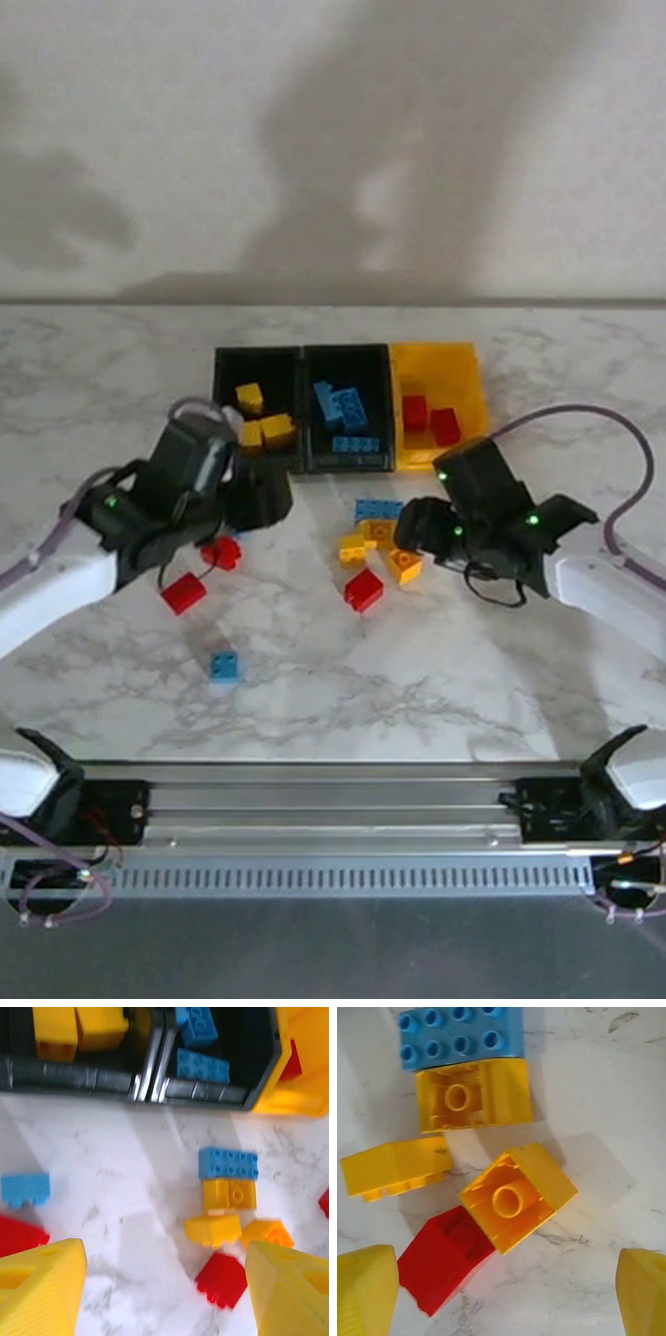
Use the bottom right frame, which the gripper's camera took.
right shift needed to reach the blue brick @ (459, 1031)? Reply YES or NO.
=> NO
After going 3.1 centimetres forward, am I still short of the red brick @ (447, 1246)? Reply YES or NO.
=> YES
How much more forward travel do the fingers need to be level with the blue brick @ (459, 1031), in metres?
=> It's 0.116 metres.
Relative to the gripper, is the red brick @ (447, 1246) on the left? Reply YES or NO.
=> YES
